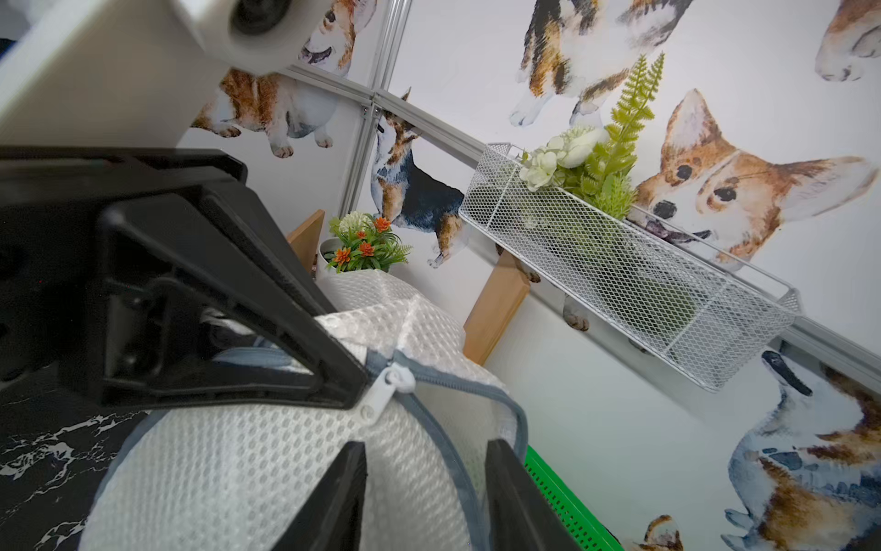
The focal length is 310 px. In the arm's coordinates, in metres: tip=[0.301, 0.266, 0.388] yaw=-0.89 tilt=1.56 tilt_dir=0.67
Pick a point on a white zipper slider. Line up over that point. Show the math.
White zipper slider: pixel (388, 386)
Where the gripper would land: (412, 485)
Offset right in the image ≈ -0.017 m
Offset up in the image ≈ 0.017 m
Image right, in the arm's axes = (cos(yaw), sin(yaw)) = (cos(-0.89), sin(-0.89)) = (0.629, -0.777)
Image up, in the arm's axes = (-sin(yaw), cos(yaw)) = (0.777, 0.629)
Move = offset right × image right + offset up × image up = -0.017 × (0.629, -0.777) + 0.017 × (0.777, 0.629) = (0.003, 0.024) m
Target = tip + move = (0.301, 0.266) + (0.003, 0.024) = (0.304, 0.290) m
Length of the move = √(0.003² + 0.024²) = 0.024 m
Lined up already (within 0.02 m)? 0.024 ≥ 0.02, so no
